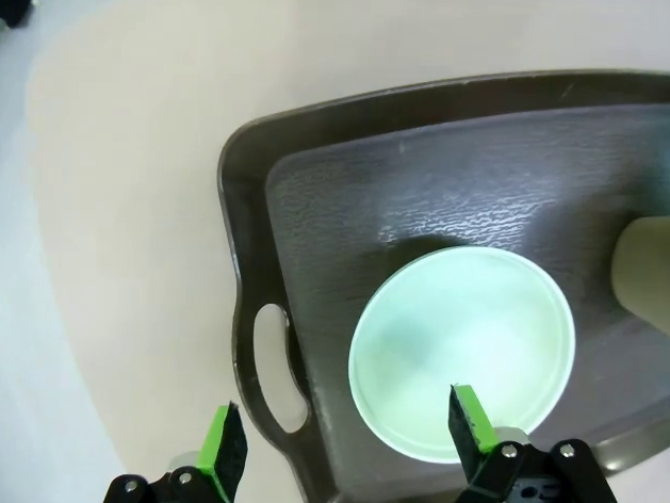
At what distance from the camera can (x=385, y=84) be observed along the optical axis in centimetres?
21.0

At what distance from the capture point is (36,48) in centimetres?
20.2

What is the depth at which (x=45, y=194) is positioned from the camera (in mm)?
217

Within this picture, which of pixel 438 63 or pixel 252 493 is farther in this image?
pixel 252 493

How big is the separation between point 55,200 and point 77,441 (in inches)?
7.83

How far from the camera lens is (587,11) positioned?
204mm

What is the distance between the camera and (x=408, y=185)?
0.214 metres

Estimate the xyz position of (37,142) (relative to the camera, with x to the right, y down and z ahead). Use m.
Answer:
(-0.213, -0.080, 0.212)

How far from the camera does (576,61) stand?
0.208m

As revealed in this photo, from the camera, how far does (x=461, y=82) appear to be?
20.4cm

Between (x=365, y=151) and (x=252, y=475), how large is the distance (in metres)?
0.233

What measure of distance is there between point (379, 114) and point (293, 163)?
0.056 meters

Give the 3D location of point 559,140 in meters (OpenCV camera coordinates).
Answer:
(0.142, -0.071, 0.209)

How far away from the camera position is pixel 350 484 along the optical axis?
0.790ft

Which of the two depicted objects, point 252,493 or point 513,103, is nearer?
point 513,103

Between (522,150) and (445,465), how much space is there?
218 millimetres

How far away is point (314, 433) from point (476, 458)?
0.151 meters

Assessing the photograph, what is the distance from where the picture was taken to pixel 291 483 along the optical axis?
0.242m

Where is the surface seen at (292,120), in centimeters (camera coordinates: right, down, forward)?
(-2.4, -7.3, 20.7)

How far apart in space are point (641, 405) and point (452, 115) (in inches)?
11.23
